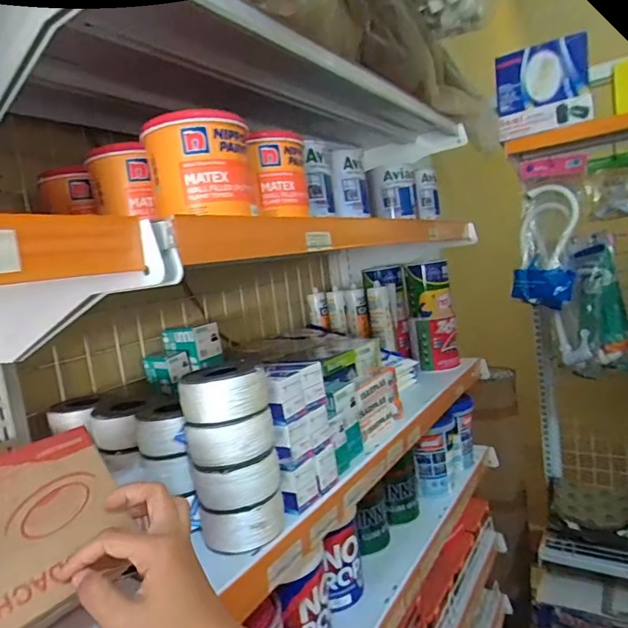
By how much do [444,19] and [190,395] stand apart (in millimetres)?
790

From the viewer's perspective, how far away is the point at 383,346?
109.7 centimetres

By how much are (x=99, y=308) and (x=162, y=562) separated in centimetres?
50.9

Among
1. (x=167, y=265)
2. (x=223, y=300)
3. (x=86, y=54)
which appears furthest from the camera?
(x=223, y=300)

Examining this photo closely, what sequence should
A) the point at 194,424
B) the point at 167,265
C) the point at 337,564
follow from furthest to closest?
the point at 337,564
the point at 194,424
the point at 167,265

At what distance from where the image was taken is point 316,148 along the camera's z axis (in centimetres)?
67.3

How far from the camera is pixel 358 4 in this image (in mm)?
683

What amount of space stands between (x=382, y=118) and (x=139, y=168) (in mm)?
762

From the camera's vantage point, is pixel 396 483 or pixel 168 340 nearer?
pixel 168 340

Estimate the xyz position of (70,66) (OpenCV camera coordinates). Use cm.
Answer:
(-41.0, -41.7, 79.0)

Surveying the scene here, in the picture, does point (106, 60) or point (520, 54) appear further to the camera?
point (520, 54)

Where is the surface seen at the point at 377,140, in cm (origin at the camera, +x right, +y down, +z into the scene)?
(16.6, -45.4, 122.7)

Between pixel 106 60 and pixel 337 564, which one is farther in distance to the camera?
pixel 106 60

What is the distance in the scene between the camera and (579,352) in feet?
5.399

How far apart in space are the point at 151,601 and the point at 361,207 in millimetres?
616

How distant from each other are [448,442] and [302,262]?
566mm

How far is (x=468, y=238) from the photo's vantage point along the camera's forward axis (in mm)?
1215

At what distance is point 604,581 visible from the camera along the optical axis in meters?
1.572

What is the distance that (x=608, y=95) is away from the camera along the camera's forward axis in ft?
5.459

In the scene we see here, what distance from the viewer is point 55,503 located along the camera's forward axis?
1.137ft

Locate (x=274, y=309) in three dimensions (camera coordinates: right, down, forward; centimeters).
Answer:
(-9.4, -1.0, 111.5)

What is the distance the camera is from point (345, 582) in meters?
0.684

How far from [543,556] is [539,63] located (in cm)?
167.9
